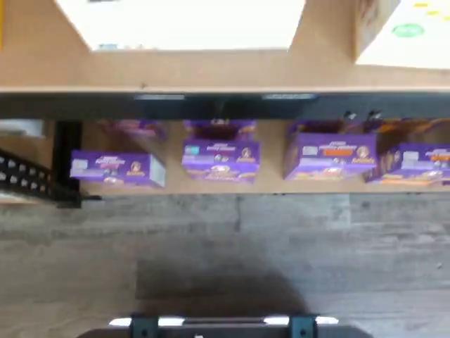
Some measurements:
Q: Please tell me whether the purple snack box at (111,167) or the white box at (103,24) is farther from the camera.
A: The purple snack box
